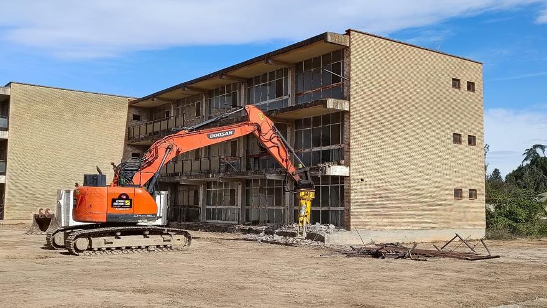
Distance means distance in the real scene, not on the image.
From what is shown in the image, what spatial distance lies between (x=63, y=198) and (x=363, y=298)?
1199cm

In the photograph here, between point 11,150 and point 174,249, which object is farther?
point 11,150

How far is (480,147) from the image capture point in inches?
1242

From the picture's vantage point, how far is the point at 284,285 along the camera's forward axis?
42.0 feet

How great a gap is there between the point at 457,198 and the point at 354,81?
346 inches

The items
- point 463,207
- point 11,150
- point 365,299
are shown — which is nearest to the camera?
point 365,299

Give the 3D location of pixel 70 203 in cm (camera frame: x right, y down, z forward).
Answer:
(-675, 165, 1920)

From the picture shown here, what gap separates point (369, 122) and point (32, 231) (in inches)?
708

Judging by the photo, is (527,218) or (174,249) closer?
(174,249)

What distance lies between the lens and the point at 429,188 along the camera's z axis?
2850 centimetres

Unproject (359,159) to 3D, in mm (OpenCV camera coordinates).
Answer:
(3913, 254, 26250)

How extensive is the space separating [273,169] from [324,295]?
17723 millimetres

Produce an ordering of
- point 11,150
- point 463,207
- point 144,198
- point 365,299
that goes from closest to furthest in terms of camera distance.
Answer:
point 365,299
point 144,198
point 463,207
point 11,150

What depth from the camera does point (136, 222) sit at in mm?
19656

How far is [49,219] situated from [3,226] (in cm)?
829

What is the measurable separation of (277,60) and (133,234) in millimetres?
13392

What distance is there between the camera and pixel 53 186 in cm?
4047

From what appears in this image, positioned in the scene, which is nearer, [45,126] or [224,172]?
[224,172]

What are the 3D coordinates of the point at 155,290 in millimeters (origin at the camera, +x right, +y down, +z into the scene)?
(-2385, 2757, 11695)

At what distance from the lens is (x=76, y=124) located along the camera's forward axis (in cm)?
4162

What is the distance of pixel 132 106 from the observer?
44.4 meters

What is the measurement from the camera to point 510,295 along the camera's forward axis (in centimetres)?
1197

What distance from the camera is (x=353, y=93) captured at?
86.3 feet
